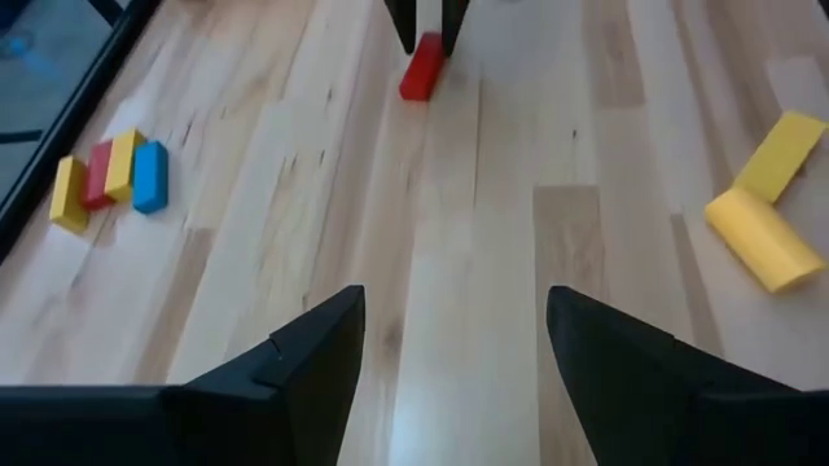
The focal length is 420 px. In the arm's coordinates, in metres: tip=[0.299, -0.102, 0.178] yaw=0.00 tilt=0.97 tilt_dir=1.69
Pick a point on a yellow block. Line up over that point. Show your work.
Yellow block: at (781, 259)
Spot straight below the gripper: (486, 429)
Offset right in the picture ≈ 0.170 m
Offset up in the picture ≈ 0.073 m
Picture right, in the arm's axes = (cos(yaw), sin(yaw)) = (cos(0.00), sin(0.00)) = (1.000, 0.000)
Picture up, in the arm's axes = (-sin(yaw), cos(yaw)) = (0.000, 1.000)
Move = offset right · picture right + offset up · picture up = 0.170 · (1.000, 0.000) + 0.073 · (0.000, 1.000) = (0.170, 0.073) m
Goal = tip + move = (0.299, -0.102) + (0.170, 0.073) = (0.469, -0.029) m
Length of the move = √(0.170² + 0.073²) = 0.185 m
Lined up before the move (within 0.02 m)? 0.185 ≥ 0.02, so no
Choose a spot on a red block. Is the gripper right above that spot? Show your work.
Red block: at (96, 199)
Spot straight below the gripper: (486, 429)
Offset right in the picture ≈ -0.347 m
Offset up in the picture ≈ 0.208 m
Picture right, in the arm's axes = (cos(yaw), sin(yaw)) = (cos(0.00), sin(0.00)) = (1.000, 0.000)
Picture up, in the arm's axes = (-sin(yaw), cos(yaw)) = (0.000, 1.000)
Move = offset right · picture right + offset up · picture up = -0.347 · (1.000, 0.000) + 0.208 · (0.000, 1.000) = (-0.347, 0.208) m
Goal = tip + move = (0.299, -0.102) + (-0.347, 0.208) = (-0.048, 0.106) m
Length of the move = √((-0.347)² + 0.208²) = 0.405 m
Lined up (within 0.02 m)? 0.405 ≥ 0.02, so no
